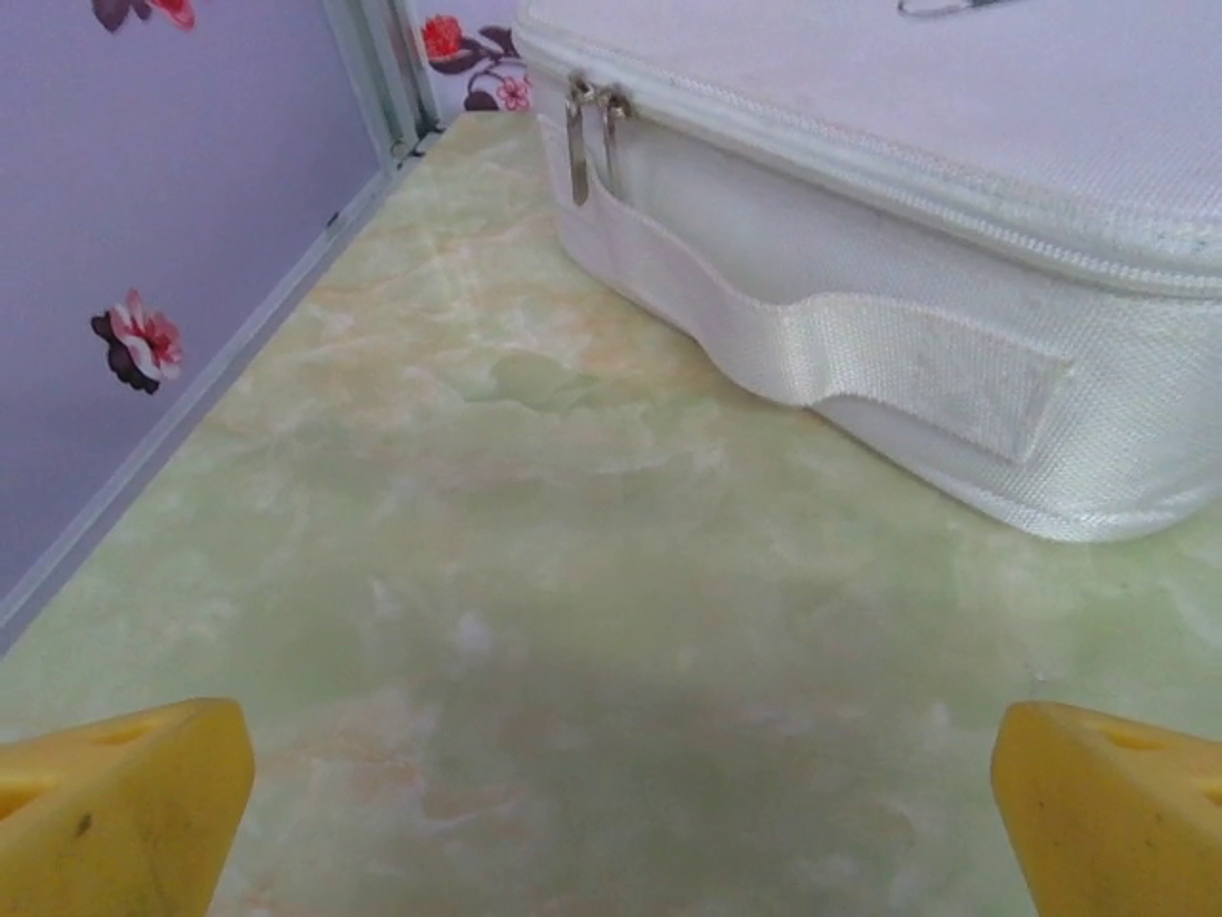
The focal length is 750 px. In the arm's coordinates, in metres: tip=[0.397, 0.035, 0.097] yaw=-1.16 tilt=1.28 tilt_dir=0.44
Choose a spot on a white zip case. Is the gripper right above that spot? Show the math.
White zip case: pixel (917, 230)
Going straight down, the gripper lands at: (656, 879)
Gap right in the image ≈ 0.065 m
Gap up in the image ≈ 0.106 m
Image right, in the arm's axes = (cos(yaw), sin(yaw)) = (cos(-1.16), sin(-1.16)) = (0.399, -0.917)
Image up, in the arm's axes = (-sin(yaw), cos(yaw)) = (0.917, 0.399)
Move = gap right · image right + gap up · image up = 0.065 · (0.399, -0.917) + 0.106 · (0.917, 0.399) = (0.123, -0.017) m
Target = tip + move = (0.397, 0.035) + (0.123, -0.017) = (0.520, 0.018) m
Length of the move = √(0.123² + (-0.017)²) = 0.124 m
Lined up (within 0.02 m)? 0.124 ≥ 0.02, so no
